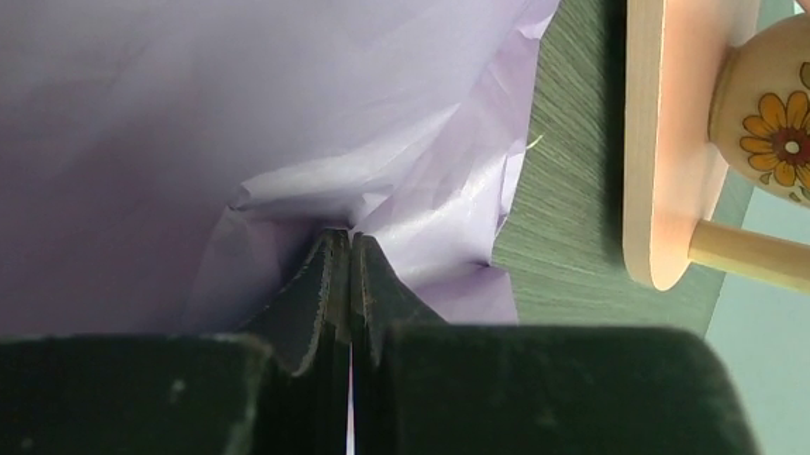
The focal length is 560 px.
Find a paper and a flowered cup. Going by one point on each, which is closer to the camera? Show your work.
Paper: pixel (195, 51), depth ≈ 11.3 cm
Flowered cup: pixel (761, 97), depth ≈ 28.6 cm
Compare the depths: 11.3 < 28.6
Answer: paper
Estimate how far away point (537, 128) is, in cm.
22.8
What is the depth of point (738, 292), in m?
0.753
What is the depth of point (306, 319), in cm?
8.7
